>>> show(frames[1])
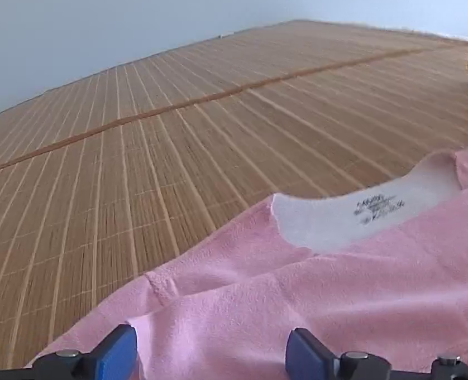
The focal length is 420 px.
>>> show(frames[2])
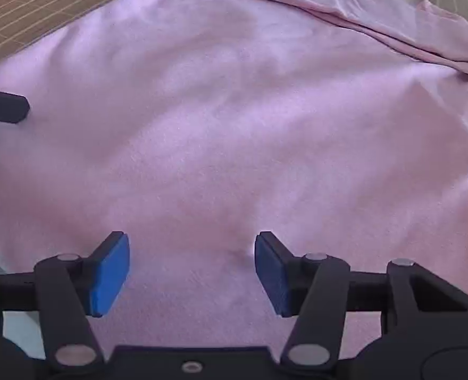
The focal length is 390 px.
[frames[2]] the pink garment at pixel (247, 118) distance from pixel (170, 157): 5.4 centimeters
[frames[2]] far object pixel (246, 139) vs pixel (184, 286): pixel (246, 139)
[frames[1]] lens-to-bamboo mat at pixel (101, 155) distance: 50.8 centimeters
